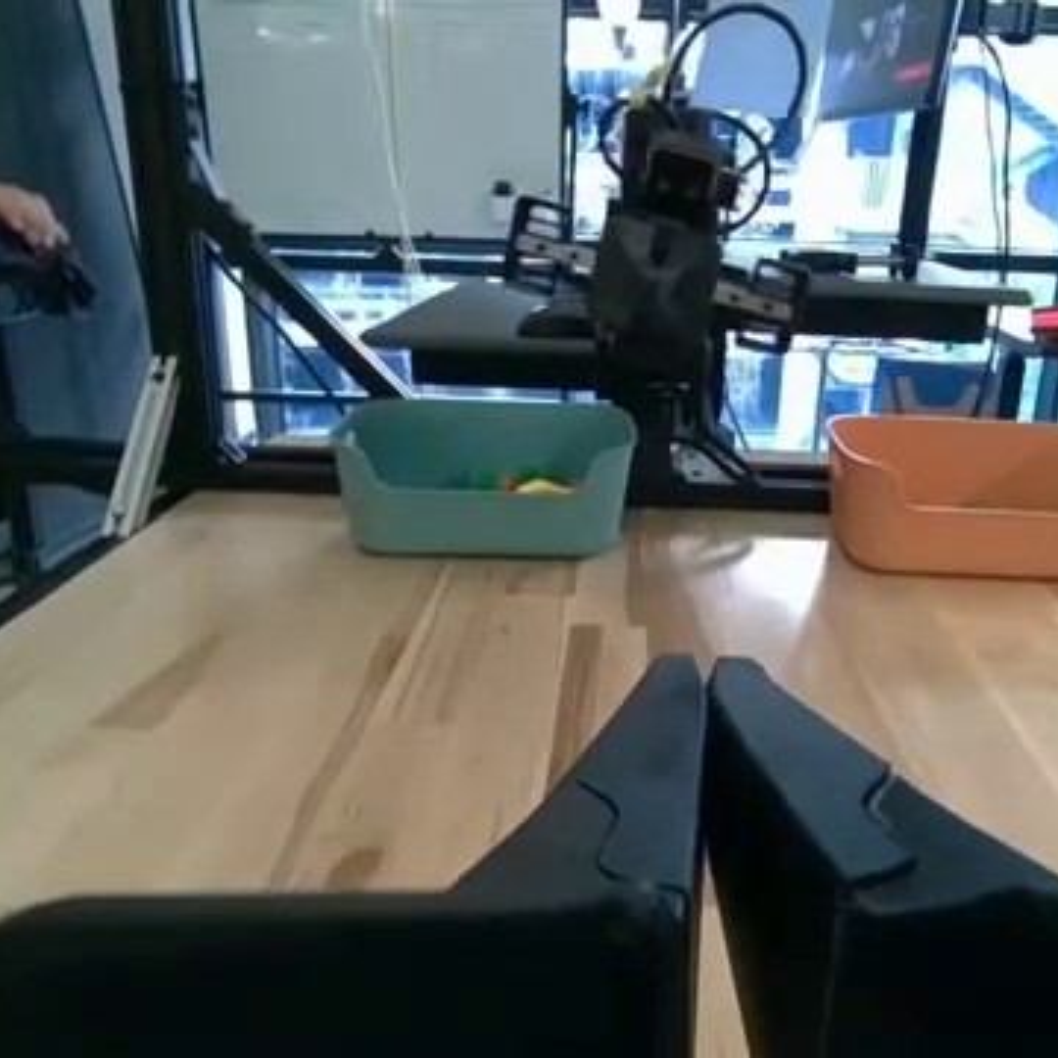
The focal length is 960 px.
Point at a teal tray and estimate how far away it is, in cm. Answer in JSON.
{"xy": [427, 451], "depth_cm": 72.7}
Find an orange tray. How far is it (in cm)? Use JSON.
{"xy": [983, 486], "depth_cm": 74.0}
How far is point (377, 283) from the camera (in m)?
3.212
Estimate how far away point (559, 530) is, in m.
0.635
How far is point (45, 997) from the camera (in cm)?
3.7
